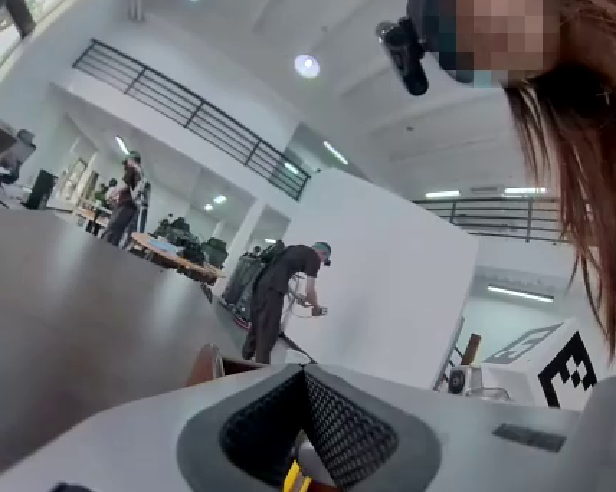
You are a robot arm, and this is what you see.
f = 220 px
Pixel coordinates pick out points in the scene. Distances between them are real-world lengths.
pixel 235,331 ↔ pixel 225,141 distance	11.9 feet
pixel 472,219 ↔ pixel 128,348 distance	15.4 feet
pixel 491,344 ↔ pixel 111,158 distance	29.7 feet
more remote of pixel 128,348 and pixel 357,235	pixel 357,235
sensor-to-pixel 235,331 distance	8.6 feet
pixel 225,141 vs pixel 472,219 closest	pixel 472,219
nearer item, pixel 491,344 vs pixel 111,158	pixel 491,344
